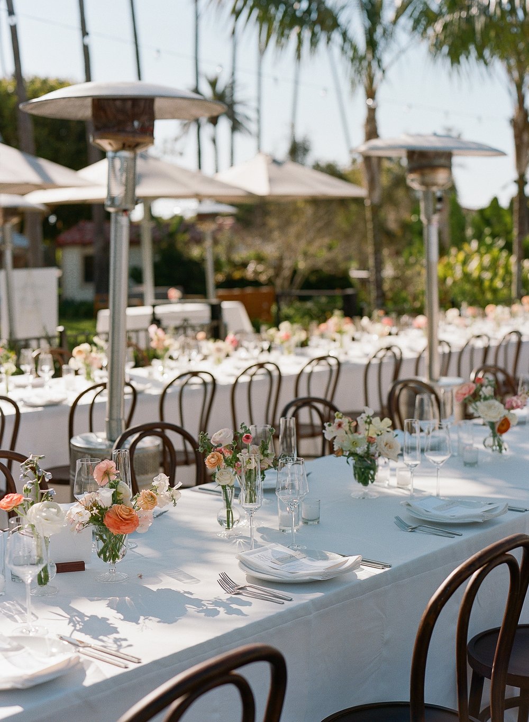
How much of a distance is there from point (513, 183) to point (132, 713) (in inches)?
585

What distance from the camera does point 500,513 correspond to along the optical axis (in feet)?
10.2

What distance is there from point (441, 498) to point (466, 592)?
103 cm

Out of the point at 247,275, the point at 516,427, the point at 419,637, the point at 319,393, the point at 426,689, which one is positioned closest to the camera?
the point at 419,637

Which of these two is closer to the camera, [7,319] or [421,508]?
[421,508]

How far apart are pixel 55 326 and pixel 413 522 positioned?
1186 centimetres

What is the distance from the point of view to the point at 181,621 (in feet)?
7.47

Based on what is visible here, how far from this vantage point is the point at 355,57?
524 inches

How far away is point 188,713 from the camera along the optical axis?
2123 mm

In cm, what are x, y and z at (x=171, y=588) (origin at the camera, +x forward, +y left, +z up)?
(252, 26, -64)

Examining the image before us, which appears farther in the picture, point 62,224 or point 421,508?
point 62,224

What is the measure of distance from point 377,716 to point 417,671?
32 cm

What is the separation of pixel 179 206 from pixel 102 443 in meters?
22.2

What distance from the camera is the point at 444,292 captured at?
623 inches

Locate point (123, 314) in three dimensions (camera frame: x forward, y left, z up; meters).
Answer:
(4.21, 0.66, 0.22)

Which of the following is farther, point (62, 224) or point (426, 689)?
point (62, 224)

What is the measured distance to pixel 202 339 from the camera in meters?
7.74

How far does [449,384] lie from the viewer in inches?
246

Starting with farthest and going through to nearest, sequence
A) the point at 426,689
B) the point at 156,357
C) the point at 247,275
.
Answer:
the point at 247,275
the point at 156,357
the point at 426,689

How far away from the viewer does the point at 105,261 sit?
25.5 m

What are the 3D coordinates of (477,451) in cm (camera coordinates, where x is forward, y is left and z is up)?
(394, -94, -40)

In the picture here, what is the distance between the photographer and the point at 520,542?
2.29 metres

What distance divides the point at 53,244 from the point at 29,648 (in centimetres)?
3207
